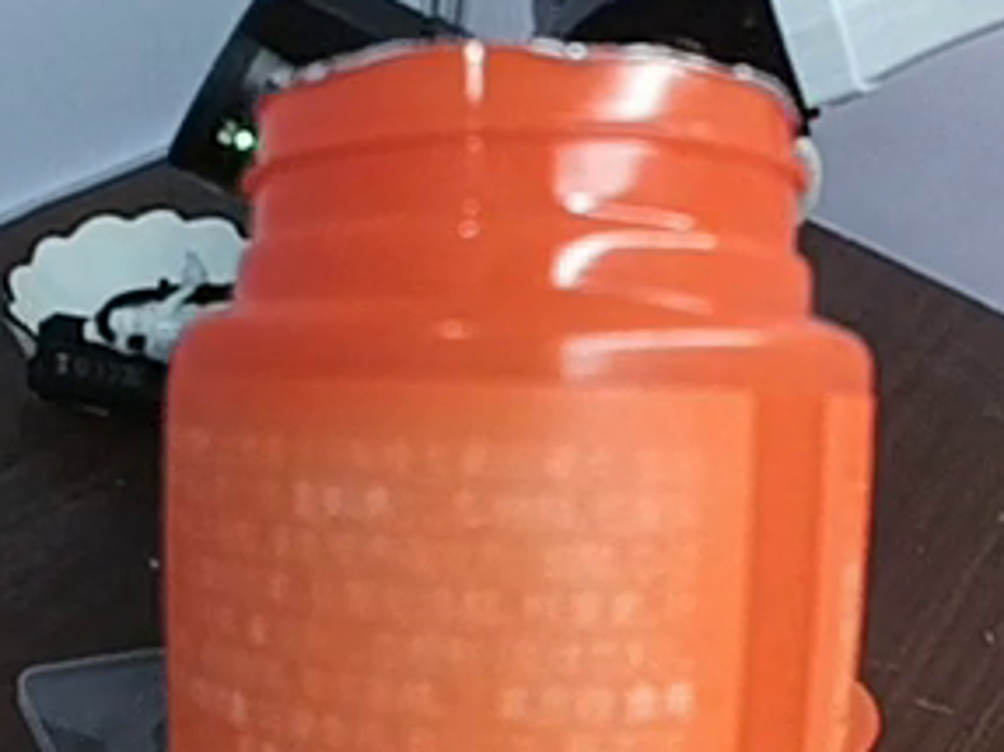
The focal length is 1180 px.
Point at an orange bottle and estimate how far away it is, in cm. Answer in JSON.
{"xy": [522, 428], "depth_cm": 6.3}
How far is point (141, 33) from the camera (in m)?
0.73
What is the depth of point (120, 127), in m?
0.75
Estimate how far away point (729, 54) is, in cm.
28.8
